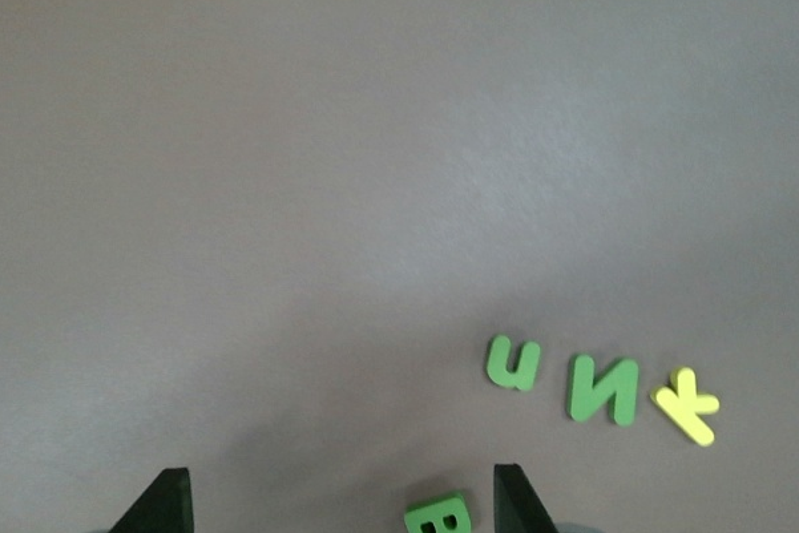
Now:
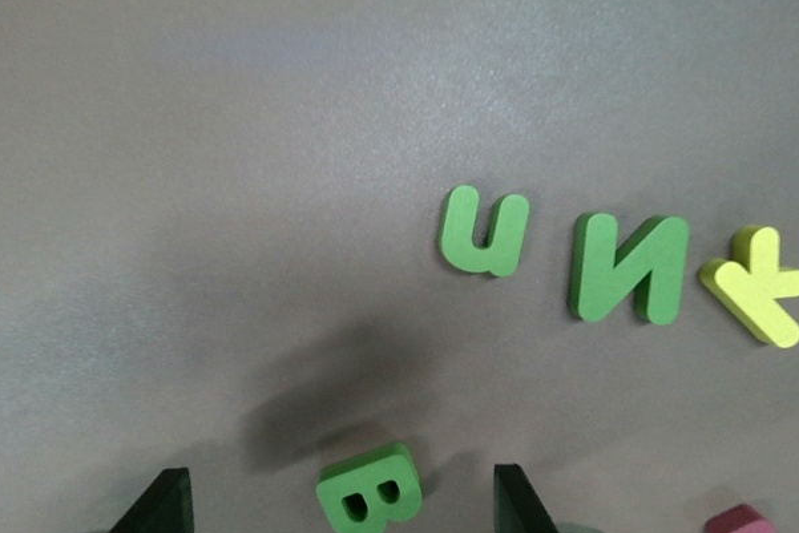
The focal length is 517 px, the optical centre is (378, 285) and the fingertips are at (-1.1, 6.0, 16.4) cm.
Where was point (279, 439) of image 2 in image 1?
[378, 483]
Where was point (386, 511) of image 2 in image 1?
out of view
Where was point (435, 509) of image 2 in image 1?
out of view
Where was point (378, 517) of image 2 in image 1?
out of view
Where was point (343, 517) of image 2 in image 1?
out of view
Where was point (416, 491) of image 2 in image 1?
[467, 523]
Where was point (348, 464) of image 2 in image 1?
[424, 502]
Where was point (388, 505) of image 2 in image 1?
[449, 531]
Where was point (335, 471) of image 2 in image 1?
[416, 506]
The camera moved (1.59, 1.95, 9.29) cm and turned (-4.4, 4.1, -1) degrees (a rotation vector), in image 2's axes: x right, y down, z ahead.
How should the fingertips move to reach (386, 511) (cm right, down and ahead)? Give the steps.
Match in image 1: out of view, so can't triangulate
Estimated depth ≈ 14.6 cm
Right of the camera = (x − centre x) × depth / focal length = (386 − 378) × 14.6 / 517 = 0.2 cm
Down from the camera = (y − centre y) × depth / focal length = (511 − 285) × 14.6 / 517 = 6.4 cm
From the fingertips = (right, down, depth) − fingertips = (0.2, 6.4, 14.6) − (-1.1, 6.0, 16.4) = (1.3, 0.4, -1.8) cm
Between the fingers? yes
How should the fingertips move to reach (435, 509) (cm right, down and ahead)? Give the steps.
Match in image 1: out of view, so can't triangulate
Estimated depth ≈ 15.4 cm
Right of the camera = (x − centre x) × depth / focal length = (435 − 378) × 15.4 / 517 = 1.7 cm
Down from the camera = (y − centre y) × depth / focal length = (509 − 285) × 15.4 / 517 = 6.7 cm
From the fingertips = (right, down, depth) − fingertips = (1.7, 6.7, 15.4) − (-1.1, 6.0, 16.4) = (2.8, 0.7, -1.0) cm
Between the fingers? maybe
